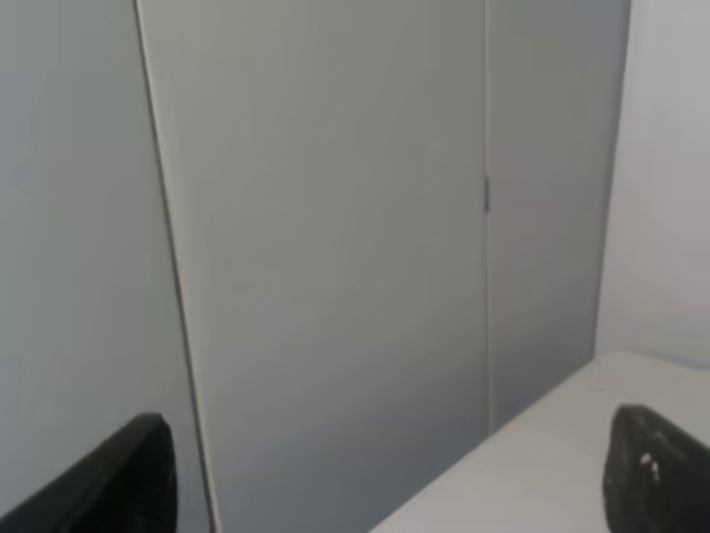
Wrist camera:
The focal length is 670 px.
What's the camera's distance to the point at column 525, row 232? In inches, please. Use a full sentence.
Along the camera's viewing axis, the point at column 525, row 232 is 33.4 in out.
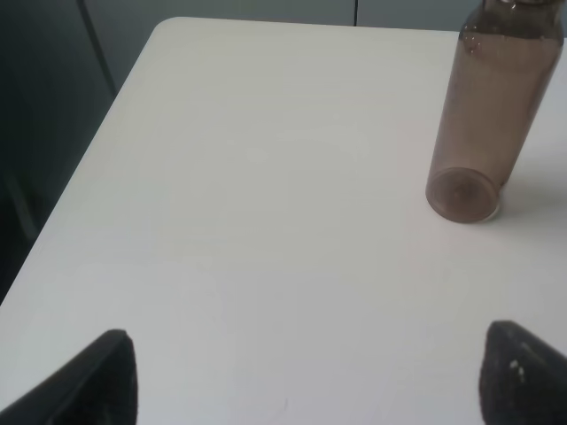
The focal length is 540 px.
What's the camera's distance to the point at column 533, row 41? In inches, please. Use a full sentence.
Along the camera's viewing axis, the point at column 533, row 41 is 12.5 in out.
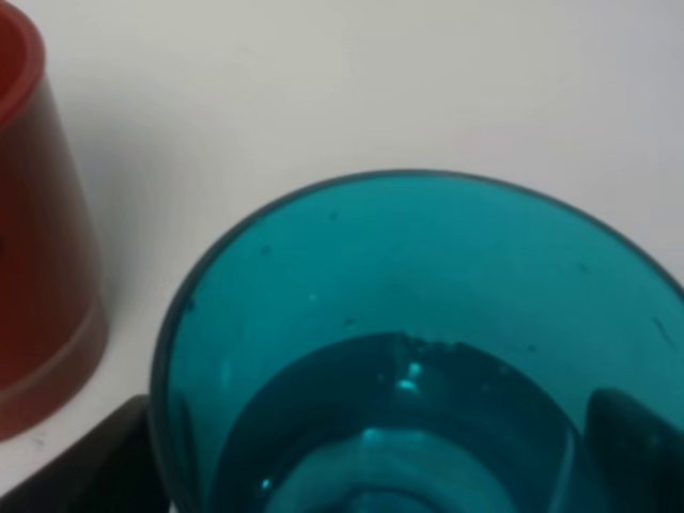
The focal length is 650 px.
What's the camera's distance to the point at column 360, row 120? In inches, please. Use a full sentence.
Along the camera's viewing axis, the point at column 360, row 120 is 11.0 in out.
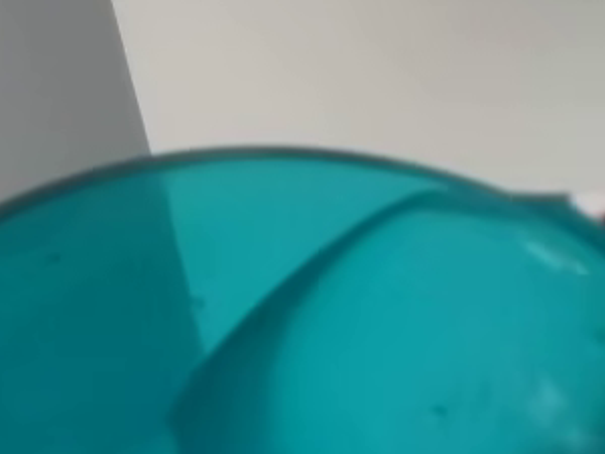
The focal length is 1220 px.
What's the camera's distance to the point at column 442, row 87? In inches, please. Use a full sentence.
Along the camera's viewing axis, the point at column 442, row 87 is 11.4 in out.
